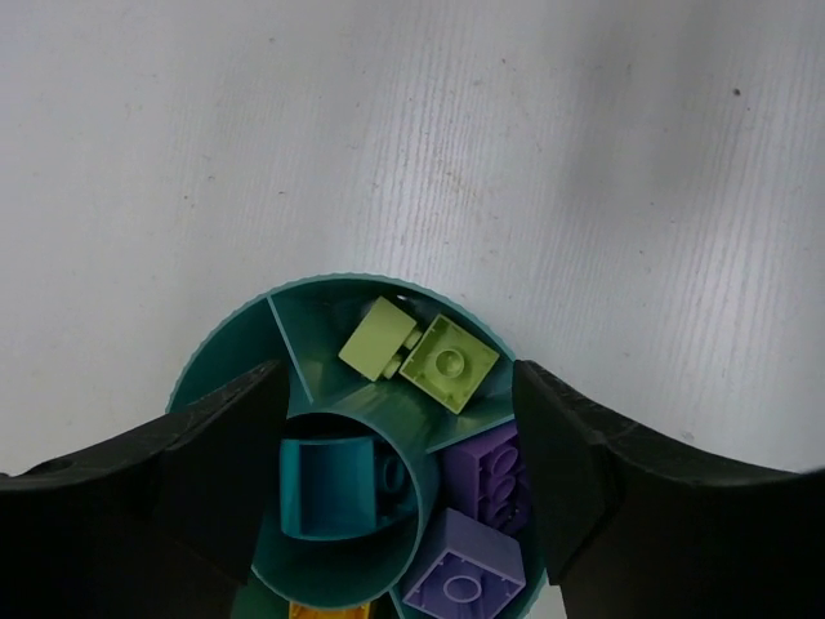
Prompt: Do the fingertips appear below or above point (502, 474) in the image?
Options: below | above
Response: above

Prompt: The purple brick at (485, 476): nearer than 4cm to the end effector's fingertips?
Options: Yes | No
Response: No

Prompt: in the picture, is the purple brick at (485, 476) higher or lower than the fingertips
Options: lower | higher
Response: lower

